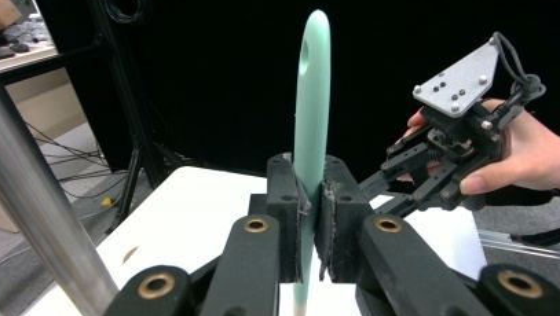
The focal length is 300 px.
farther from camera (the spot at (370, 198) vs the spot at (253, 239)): the spot at (370, 198)
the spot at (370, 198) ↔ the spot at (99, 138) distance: 139 cm
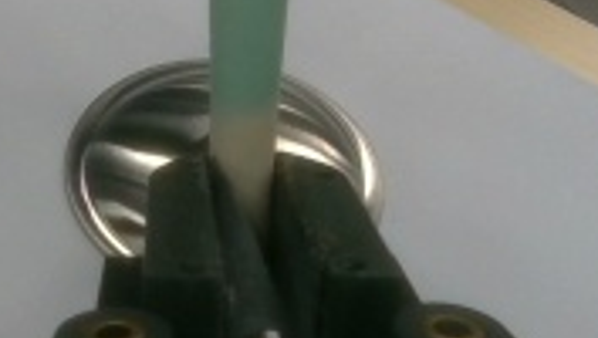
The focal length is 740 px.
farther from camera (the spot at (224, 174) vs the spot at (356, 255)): the spot at (224, 174)
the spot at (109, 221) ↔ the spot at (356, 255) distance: 24 cm
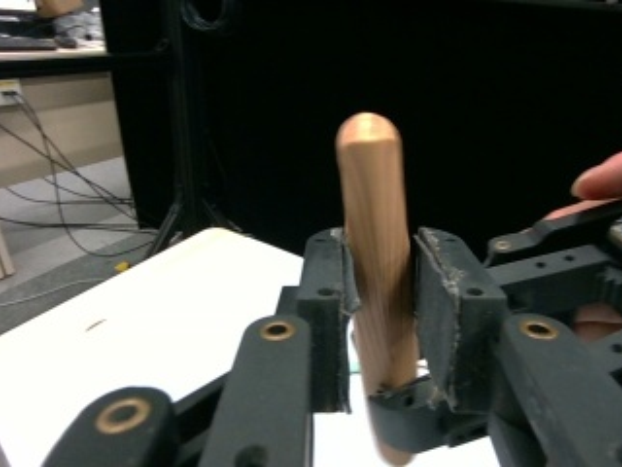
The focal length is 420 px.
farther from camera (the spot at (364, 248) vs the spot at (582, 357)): the spot at (364, 248)
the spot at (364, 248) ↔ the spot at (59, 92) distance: 174 cm
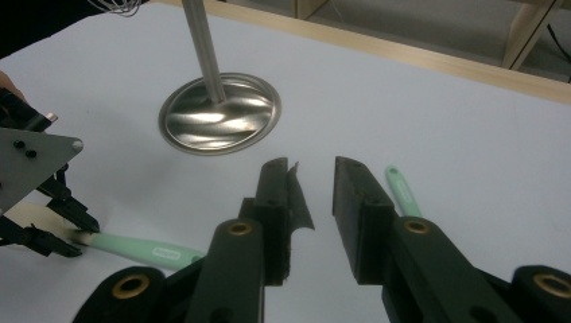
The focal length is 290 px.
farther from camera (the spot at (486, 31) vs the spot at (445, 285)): the spot at (486, 31)
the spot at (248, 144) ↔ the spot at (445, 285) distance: 28 cm
